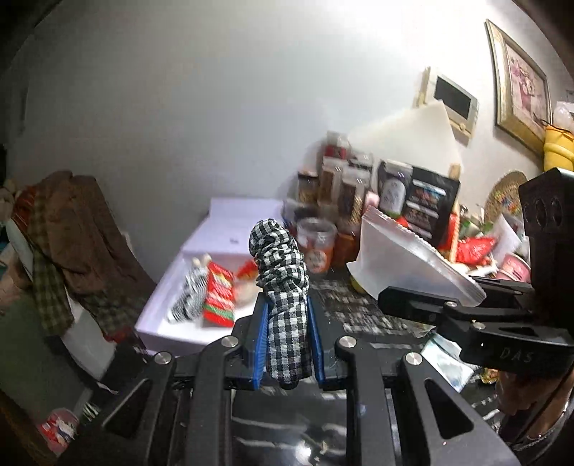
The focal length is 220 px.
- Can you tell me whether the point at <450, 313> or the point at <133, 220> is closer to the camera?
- The point at <450, 313>.
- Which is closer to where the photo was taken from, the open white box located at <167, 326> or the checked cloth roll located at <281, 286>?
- The checked cloth roll.
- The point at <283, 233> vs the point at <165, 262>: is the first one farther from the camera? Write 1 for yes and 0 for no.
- 0
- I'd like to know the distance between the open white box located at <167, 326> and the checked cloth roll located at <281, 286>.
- 313 mm.
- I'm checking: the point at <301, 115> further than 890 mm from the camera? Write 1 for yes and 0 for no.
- 0
